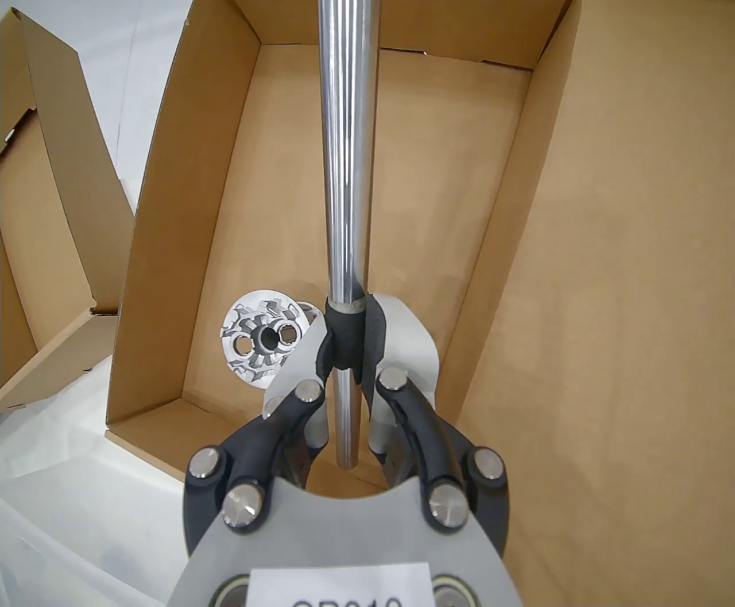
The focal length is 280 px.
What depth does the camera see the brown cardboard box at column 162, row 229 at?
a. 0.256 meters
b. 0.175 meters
b. 0.175 meters
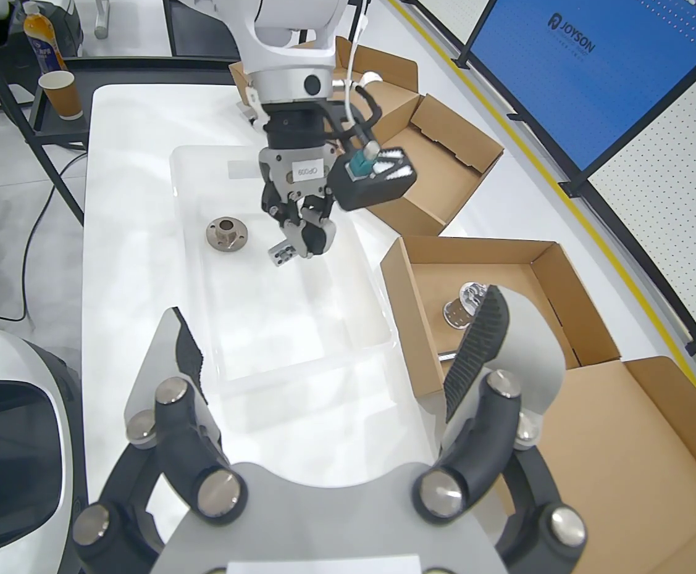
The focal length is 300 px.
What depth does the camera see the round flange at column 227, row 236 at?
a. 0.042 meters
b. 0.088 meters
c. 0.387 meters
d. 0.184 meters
c. 0.387 meters
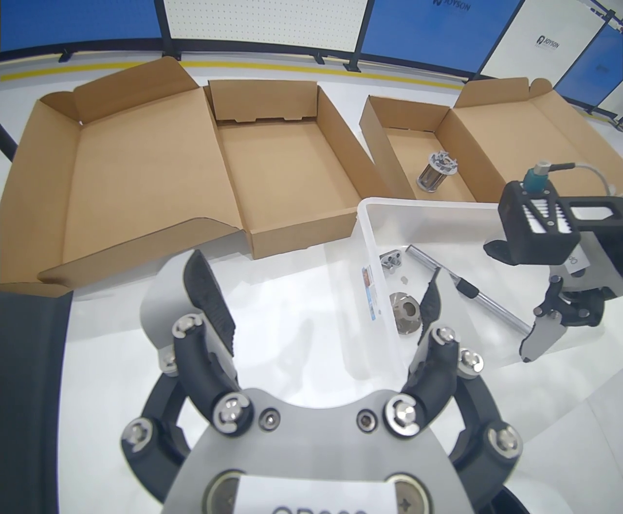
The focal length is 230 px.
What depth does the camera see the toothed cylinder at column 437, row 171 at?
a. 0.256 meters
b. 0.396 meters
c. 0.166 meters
b. 0.396 meters
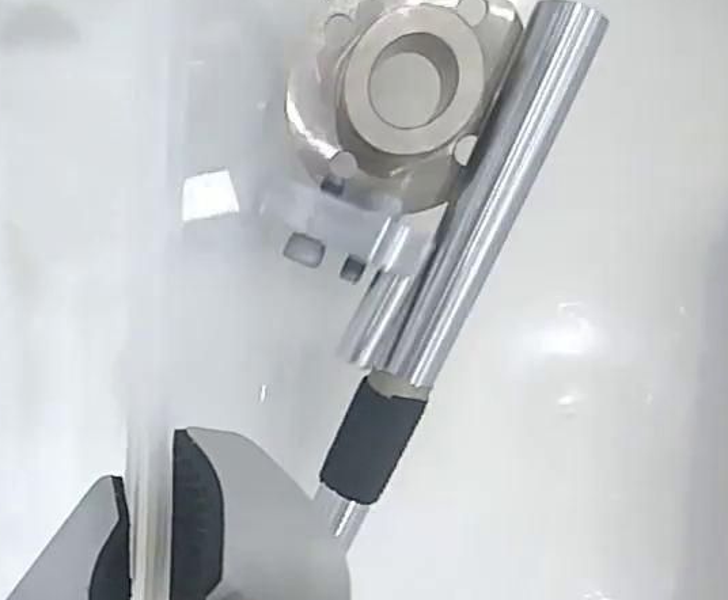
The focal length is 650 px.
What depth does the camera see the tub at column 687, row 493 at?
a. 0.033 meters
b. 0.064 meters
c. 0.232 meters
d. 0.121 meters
c. 0.232 meters
